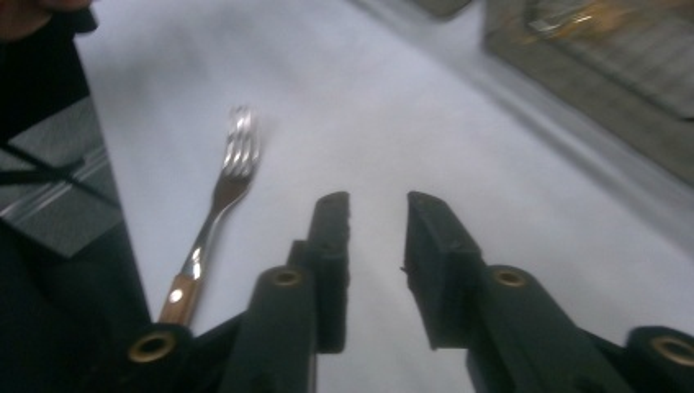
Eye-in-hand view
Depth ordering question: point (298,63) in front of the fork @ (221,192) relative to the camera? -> nope
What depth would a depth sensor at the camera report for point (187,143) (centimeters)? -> approximately 23.6 centimeters
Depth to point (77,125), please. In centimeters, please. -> approximately 132.9 centimeters
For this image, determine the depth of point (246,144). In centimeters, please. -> approximately 22.3 centimeters
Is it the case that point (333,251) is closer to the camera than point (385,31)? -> yep
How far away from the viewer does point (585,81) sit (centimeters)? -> approximately 16.9 centimeters
